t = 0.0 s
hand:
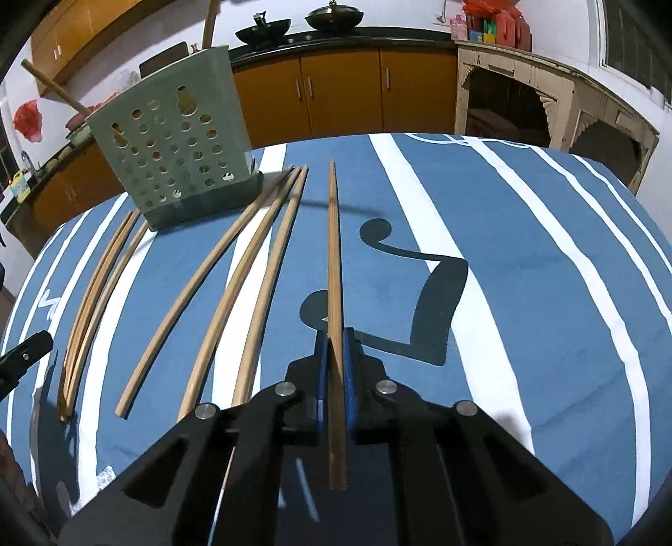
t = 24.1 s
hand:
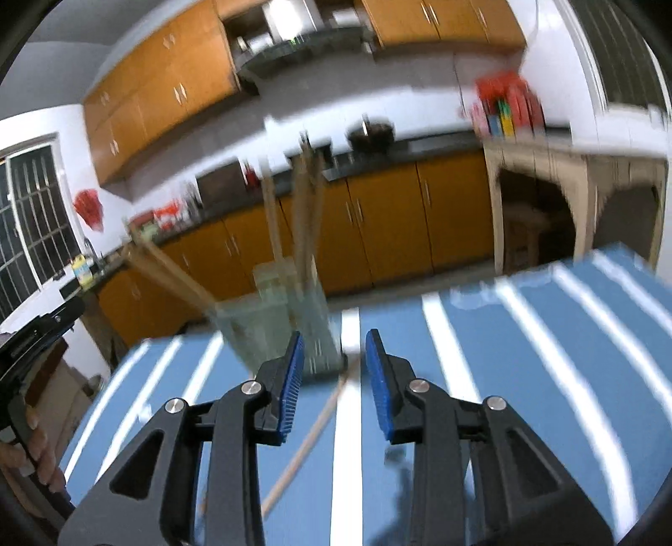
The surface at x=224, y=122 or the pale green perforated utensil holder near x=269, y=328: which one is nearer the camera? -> That's the pale green perforated utensil holder near x=269, y=328.
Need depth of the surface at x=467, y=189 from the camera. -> Roughly 1.267 m from the viewpoint.
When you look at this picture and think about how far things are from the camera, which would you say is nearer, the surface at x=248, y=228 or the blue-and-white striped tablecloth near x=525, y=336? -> Looks like the blue-and-white striped tablecloth near x=525, y=336.
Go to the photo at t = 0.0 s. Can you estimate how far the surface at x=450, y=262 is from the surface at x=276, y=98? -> About 1.306 m.
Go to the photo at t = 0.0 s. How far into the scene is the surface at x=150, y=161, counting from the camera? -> Roughly 0.168 m from the viewpoint.
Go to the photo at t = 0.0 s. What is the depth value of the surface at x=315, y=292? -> The surface at x=315, y=292 sits about 0.156 m away.
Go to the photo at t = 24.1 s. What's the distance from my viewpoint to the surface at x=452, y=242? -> I'd say 1.435 m.
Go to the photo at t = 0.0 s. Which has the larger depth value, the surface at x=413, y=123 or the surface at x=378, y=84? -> The surface at x=413, y=123 is more distant.
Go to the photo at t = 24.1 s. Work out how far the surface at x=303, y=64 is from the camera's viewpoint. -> 1.413 m.
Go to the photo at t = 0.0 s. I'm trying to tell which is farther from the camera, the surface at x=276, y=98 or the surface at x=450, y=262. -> Looks like the surface at x=276, y=98.
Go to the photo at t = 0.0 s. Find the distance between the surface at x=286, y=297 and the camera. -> 0.156 m, roughly.
